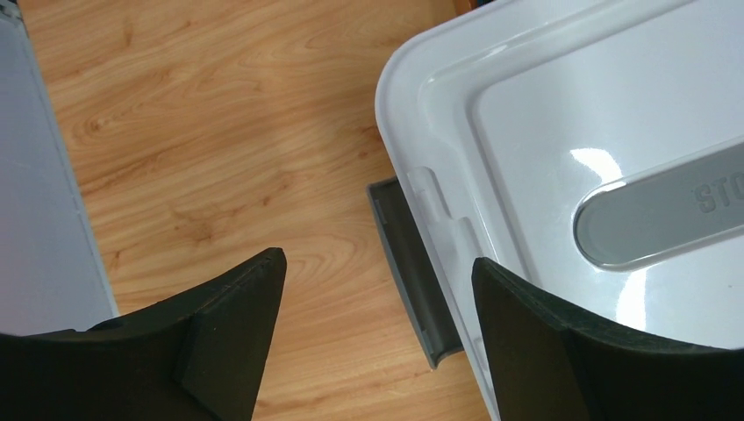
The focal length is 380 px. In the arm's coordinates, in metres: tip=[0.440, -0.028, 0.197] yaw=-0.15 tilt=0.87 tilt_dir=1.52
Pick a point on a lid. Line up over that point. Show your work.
Lid: at (561, 103)
Spot straight below the gripper: (389, 249)
Gap right in the picture ≈ 0.076 m
Gap up in the picture ≈ 0.068 m
Picture right, in the arm's axes = (cos(yaw), sin(yaw)) = (cos(-0.15), sin(-0.15)) = (0.989, -0.149)
Picture up, in the arm's axes = (-sin(yaw), cos(yaw)) = (0.149, 0.989)
Move = gap right * picture right + gap up * picture up = 0.076 * (0.989, -0.149) + 0.068 * (0.149, 0.989) = (0.085, 0.056) m
New position = tip + move = (0.440, -0.028) + (0.085, 0.056) = (0.525, 0.028) m
Distance to move = sqrt(0.085^2 + 0.056^2) = 0.102 m
Lined up to begin with (within 0.02 m)? 0.102 >= 0.02, so no
